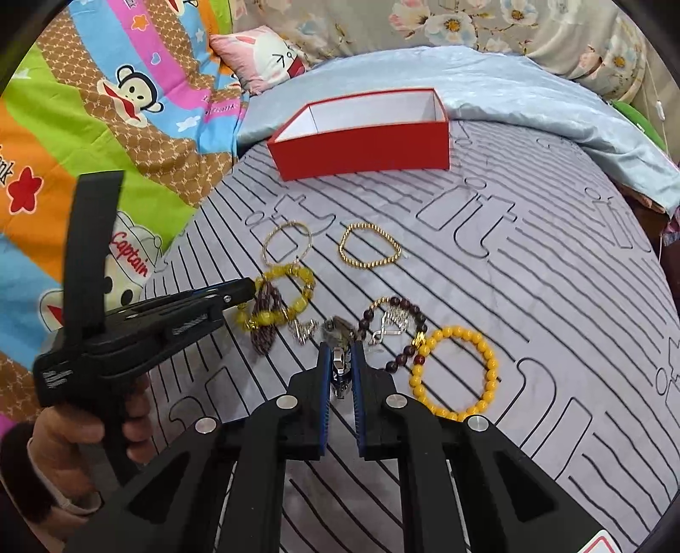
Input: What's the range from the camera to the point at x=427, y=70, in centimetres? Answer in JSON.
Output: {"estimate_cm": 55.1}
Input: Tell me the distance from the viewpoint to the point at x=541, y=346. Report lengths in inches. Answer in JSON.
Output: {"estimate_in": 5.8}
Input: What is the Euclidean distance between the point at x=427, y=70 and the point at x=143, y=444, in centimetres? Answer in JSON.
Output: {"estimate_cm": 93.9}
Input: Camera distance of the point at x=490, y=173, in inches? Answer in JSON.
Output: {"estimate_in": 10.3}
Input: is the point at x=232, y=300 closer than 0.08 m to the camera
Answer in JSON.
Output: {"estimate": false}
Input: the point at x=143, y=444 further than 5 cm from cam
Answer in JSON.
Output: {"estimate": true}
